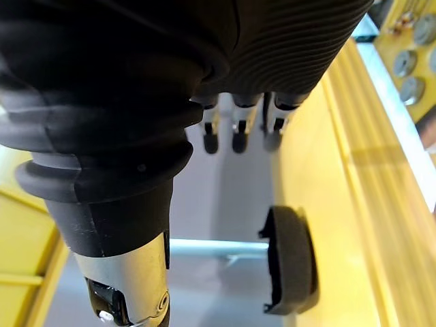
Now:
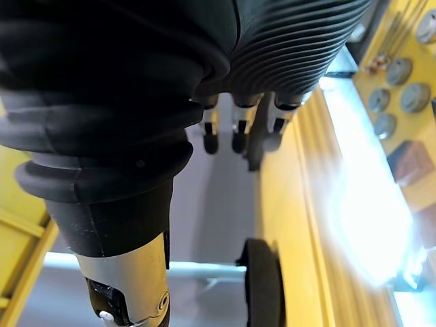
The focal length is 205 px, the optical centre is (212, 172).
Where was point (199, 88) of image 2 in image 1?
on the gripper
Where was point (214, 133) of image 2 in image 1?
on the gripper
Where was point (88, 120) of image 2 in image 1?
on the gripper
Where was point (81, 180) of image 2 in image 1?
on the gripper
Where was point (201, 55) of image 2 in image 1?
on the gripper
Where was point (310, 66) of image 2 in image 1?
on the gripper
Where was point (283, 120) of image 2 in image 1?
on the gripper
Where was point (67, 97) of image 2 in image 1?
on the gripper
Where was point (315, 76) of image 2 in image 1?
on the gripper
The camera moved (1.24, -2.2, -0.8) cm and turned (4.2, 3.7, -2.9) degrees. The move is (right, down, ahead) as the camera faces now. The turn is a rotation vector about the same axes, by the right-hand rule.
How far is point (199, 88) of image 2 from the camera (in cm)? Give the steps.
Same point in image 1: it moves with the camera, so can't triangulate
Depth by eye ~ 10.2 cm
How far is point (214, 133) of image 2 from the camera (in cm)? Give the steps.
Same point in image 1: it moves with the camera, so can't triangulate
Depth by eye ~ 17.1 cm
